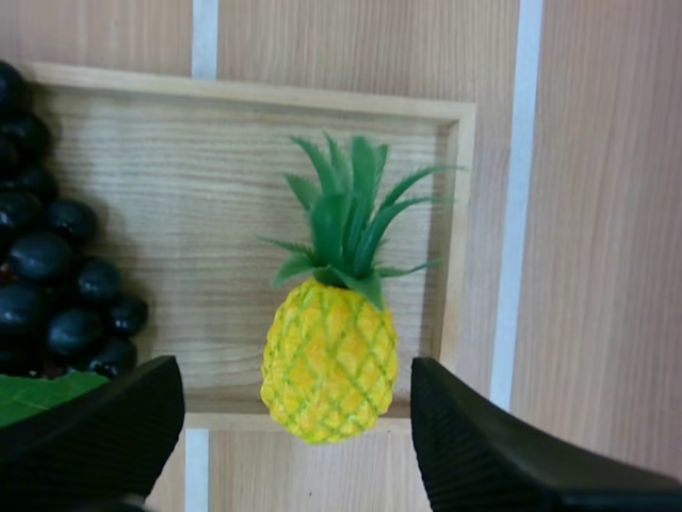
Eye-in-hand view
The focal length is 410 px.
the wooden tray near (458, 213) distance from viewpoint: 19 cm
line length the pineapple near (329, 363) to the wooden tray near (458, 213): 9 cm
true distance the green leaf near (32, 390) to pixel (402, 256): 17 cm
the green leaf near (32, 390) distance from lens: 15 cm
more distant of the pineapple near (329, 363) / pixel (70, 168): pixel (70, 168)
